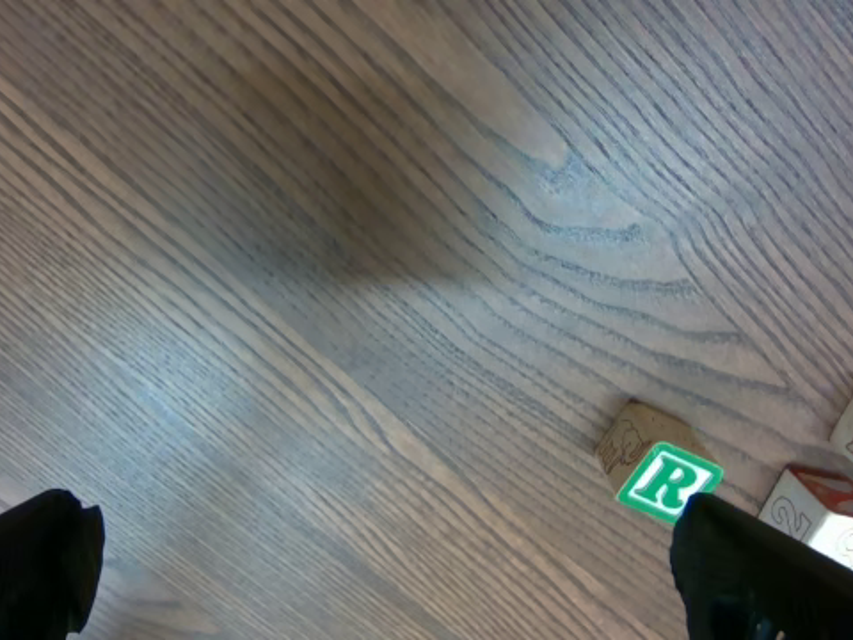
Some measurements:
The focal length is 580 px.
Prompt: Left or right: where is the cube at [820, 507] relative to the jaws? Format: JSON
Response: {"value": "right"}

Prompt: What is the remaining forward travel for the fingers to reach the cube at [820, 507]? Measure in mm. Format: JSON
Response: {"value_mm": 97}

